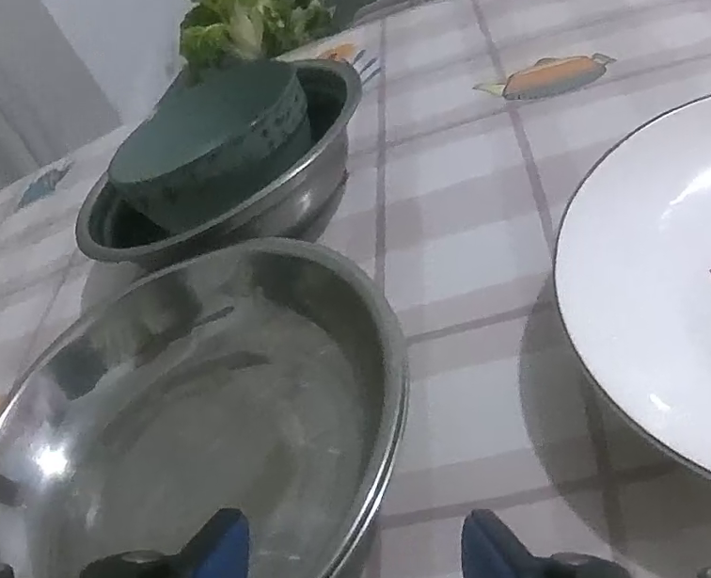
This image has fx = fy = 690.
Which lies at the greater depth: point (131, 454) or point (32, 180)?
point (32, 180)
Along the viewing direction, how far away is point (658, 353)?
~20.1 centimeters
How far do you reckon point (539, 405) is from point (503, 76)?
~23.6 centimeters
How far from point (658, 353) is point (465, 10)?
~36.5 centimeters
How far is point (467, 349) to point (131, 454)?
~14.3 centimeters
